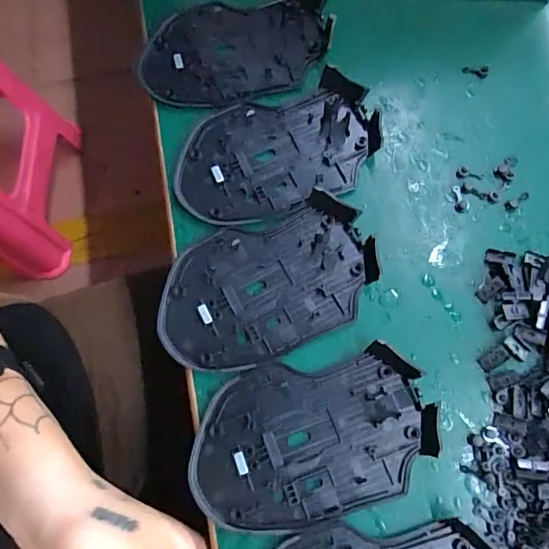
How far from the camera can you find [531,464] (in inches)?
8.16

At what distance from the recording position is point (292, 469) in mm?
214

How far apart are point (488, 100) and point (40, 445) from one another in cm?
30.6

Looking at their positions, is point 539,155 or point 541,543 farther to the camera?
point 539,155

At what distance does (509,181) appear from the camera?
9.85 inches

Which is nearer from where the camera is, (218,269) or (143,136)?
(218,269)

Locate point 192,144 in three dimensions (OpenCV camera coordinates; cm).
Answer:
(-4.8, -7.5, 26.5)

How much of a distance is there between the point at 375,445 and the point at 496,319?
0.088 metres

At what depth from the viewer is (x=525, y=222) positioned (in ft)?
0.805

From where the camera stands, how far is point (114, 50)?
1614 millimetres

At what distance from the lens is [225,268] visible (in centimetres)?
24.4

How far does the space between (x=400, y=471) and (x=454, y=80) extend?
218 mm

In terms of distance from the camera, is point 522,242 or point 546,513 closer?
point 546,513

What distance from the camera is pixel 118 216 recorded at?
1018mm

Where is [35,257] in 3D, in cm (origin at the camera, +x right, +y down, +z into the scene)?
(-50.1, -3.5, 96.0)

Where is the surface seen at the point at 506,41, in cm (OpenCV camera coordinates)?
(13.8, -13.9, 27.4)

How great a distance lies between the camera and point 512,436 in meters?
0.213

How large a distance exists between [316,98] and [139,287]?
0.244 metres

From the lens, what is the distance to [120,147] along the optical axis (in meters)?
1.091

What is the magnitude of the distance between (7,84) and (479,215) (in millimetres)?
975

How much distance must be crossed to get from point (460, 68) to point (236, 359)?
0.694 ft

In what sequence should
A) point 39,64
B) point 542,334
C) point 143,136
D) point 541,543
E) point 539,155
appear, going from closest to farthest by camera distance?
point 541,543, point 542,334, point 539,155, point 143,136, point 39,64

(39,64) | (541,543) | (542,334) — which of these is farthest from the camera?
(39,64)
